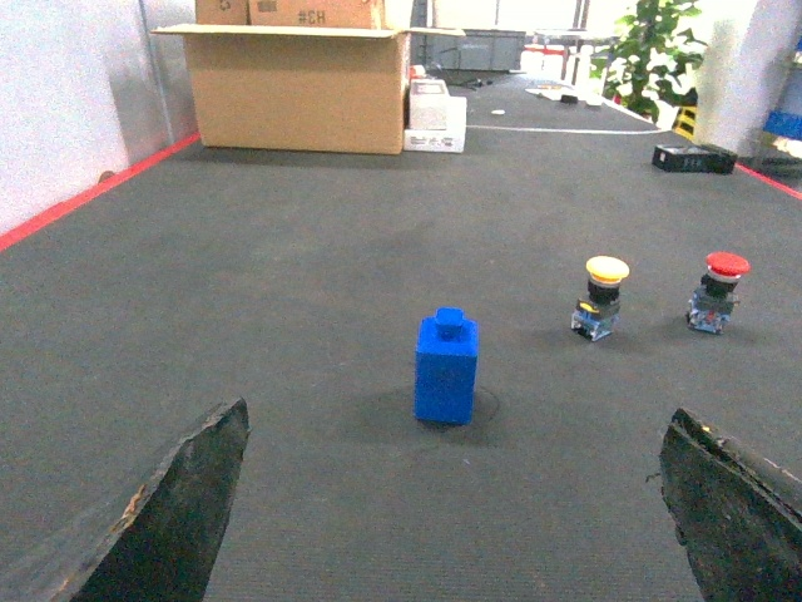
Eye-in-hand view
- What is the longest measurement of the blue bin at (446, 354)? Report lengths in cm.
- Roughly 9.4 centimeters.
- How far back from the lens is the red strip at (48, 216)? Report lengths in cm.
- 81.1 centimeters.
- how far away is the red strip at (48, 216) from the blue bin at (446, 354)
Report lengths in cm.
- Somewhere around 77.4 centimeters.
